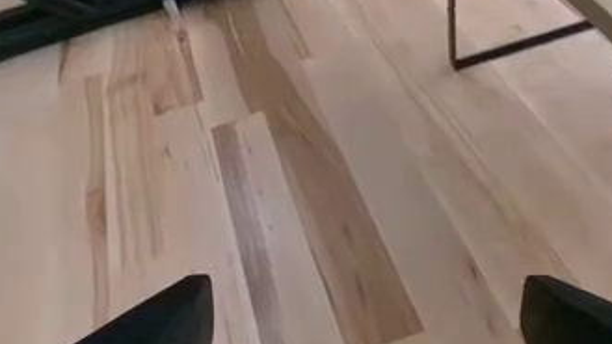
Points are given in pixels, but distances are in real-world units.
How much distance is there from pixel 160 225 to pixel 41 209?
4.32 inches

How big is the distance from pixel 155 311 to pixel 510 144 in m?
0.366

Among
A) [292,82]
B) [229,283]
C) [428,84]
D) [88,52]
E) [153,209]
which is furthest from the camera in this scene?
[88,52]

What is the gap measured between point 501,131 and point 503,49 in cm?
9.7

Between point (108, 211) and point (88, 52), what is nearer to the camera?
point (108, 211)

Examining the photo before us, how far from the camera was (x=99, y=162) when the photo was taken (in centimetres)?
49.6

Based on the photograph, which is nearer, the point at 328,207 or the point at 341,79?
the point at 328,207

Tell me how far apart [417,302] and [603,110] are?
7.86 inches

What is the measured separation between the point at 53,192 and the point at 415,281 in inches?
11.77

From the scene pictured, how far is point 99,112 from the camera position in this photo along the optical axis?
545 millimetres

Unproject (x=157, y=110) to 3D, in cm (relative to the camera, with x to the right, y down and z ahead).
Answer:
(-12.9, -5.3, 52.9)

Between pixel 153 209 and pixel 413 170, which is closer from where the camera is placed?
pixel 413 170

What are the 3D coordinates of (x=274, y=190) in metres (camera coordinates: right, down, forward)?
(-0.022, 0.014, 0.430)

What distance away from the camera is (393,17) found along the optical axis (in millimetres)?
552

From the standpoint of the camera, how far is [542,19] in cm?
50.5

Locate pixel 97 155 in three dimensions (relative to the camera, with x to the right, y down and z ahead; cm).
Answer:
(-17.2, -1.3, 50.2)

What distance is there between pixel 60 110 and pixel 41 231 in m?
0.151

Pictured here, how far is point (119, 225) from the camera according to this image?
43.8 cm

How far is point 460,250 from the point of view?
1.184 ft

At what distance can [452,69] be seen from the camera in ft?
1.584

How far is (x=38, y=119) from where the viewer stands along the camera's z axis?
0.559 m

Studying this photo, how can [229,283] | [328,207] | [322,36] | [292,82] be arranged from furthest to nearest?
1. [322,36]
2. [292,82]
3. [328,207]
4. [229,283]

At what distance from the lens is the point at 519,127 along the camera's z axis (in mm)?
422
